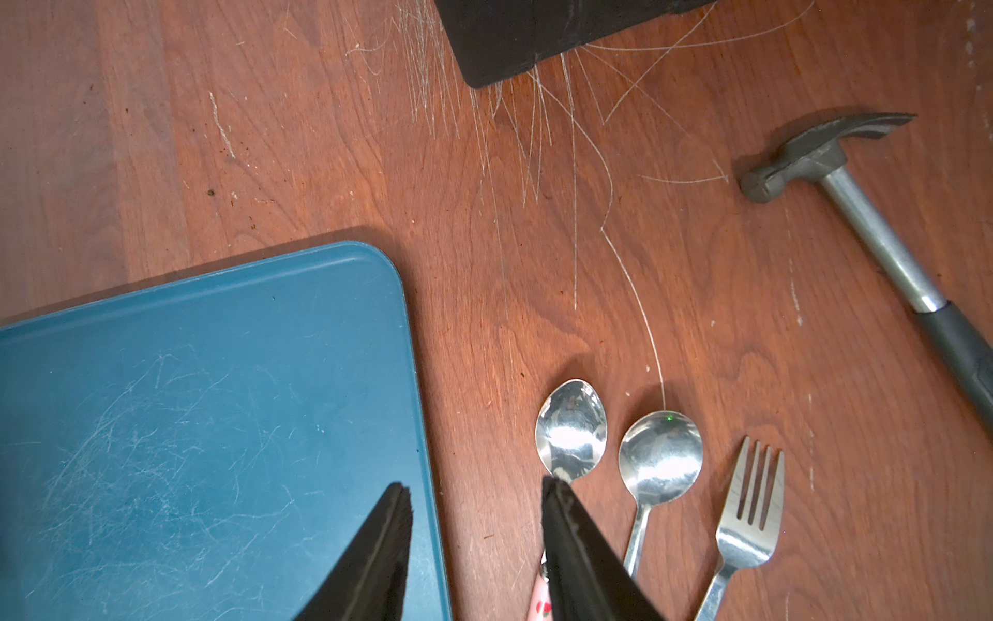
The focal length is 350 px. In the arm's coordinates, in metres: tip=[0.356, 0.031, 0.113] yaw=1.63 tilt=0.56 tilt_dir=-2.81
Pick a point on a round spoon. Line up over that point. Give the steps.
Round spoon: at (660, 458)
Going straight down, the gripper lands at: (513, 416)
Offset right in the picture ≈ 0.071 m
Offset up in the picture ≈ -0.012 m
Picture right, in the arm's axes = (cos(yaw), sin(yaw)) = (cos(1.63), sin(1.63)) = (-0.059, 0.998)
Picture up, in the arm's axes = (-sin(yaw), cos(yaw)) = (-0.998, -0.059)
Move = offset right · picture right + offset up · picture up = 0.071 · (-0.059, 0.998) + (-0.012) · (-0.998, -0.059) = (0.008, 0.072) m
Target = tip + move = (0.356, 0.031) + (0.008, 0.072) = (0.364, 0.103) m
Distance to move = √(0.008² + 0.072²) = 0.072 m
Already lined up (within 0.02 m)? 0.072 ≥ 0.02, so no
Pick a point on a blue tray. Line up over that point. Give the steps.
Blue tray: at (212, 419)
Going straight down, the gripper lands at: (513, 416)
Offset right in the picture ≈ -0.196 m
Offset up in the picture ≈ -0.011 m
Picture right, in the arm's axes = (cos(yaw), sin(yaw)) = (cos(1.63), sin(1.63)) = (-0.059, 0.998)
Picture up, in the arm's axes = (-sin(yaw), cos(yaw)) = (-0.998, -0.059)
Move = offset right · picture right + offset up · picture up = -0.196 · (-0.059, 0.998) + (-0.011) · (-0.998, -0.059) = (0.023, -0.195) m
Target = tip + move = (0.356, 0.031) + (0.023, -0.195) = (0.379, -0.164) m
Distance to move = √(0.023² + (-0.195)²) = 0.196 m
Already lined up (within 0.02 m)? 0.196 ≥ 0.02, so no
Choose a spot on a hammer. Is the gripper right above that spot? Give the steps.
Hammer: at (812, 156)
Going straight down, the gripper lands at: (513, 416)
Offset right in the picture ≈ 0.141 m
Offset up in the picture ≈ 0.122 m
Picture right, in the arm's axes = (cos(yaw), sin(yaw)) = (cos(1.63), sin(1.63)) = (-0.059, 0.998)
Picture up, in the arm's axes = (-sin(yaw), cos(yaw)) = (-0.998, -0.059)
Move = offset right · picture right + offset up · picture up = 0.141 · (-0.059, 0.998) + 0.122 · (-0.998, -0.059) = (-0.130, 0.134) m
Target = tip + move = (0.356, 0.031) + (-0.130, 0.134) = (0.226, 0.165) m
Distance to move = √((-0.130)² + 0.134²) = 0.187 m
Lined up (within 0.02 m)? 0.187 ≥ 0.02, so no
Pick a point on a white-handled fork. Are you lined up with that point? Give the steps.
White-handled fork: at (750, 522)
Going straight down, the gripper lands at: (513, 416)
Offset right in the picture ≈ 0.111 m
Offset up in the picture ≈ -0.038 m
Picture right, in the arm's axes = (cos(yaw), sin(yaw)) = (cos(1.63), sin(1.63)) = (-0.059, 0.998)
Picture up, in the arm's axes = (-sin(yaw), cos(yaw)) = (-0.998, -0.059)
Move = offset right · picture right + offset up · picture up = 0.111 · (-0.059, 0.998) + (-0.038) · (-0.998, -0.059) = (0.031, 0.113) m
Target = tip + move = (0.356, 0.031) + (0.031, 0.113) = (0.387, 0.144) m
Distance to move = √(0.031² + 0.113²) = 0.117 m
Lined up (within 0.02 m)? 0.117 ≥ 0.02, so no
